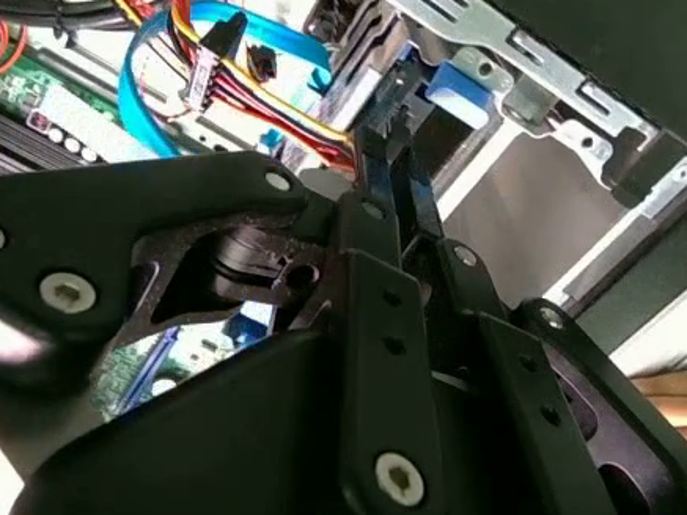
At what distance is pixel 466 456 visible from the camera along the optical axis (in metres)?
0.08

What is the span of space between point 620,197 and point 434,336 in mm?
82

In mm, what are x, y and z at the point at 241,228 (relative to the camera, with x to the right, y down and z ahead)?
(-17, -5, 105)

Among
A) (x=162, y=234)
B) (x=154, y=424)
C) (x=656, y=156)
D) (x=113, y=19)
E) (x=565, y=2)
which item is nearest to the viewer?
(x=154, y=424)

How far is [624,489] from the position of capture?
0.340ft

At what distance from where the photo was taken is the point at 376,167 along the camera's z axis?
5.57 inches

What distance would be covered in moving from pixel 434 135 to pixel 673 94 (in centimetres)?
5.9

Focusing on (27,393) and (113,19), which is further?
(113,19)

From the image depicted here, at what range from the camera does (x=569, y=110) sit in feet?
0.54

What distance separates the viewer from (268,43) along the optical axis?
0.19 m

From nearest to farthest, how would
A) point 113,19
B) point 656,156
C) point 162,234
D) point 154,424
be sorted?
point 154,424
point 162,234
point 656,156
point 113,19

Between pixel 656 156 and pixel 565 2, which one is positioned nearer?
pixel 565 2

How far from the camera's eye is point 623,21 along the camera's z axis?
0.442 ft

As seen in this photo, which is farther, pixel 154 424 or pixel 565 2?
pixel 565 2

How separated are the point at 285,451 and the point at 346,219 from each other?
2.02 inches

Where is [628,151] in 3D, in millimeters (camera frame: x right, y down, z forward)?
(75, -28, 162)

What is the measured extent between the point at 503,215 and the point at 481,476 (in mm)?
209

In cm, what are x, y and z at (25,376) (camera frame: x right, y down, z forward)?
(-3.5, 1.3, 6.9)

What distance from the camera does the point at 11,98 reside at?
1.006ft

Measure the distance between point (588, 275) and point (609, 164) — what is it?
3.3 cm

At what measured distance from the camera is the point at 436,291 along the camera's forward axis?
0.390ft

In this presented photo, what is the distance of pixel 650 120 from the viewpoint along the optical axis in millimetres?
153
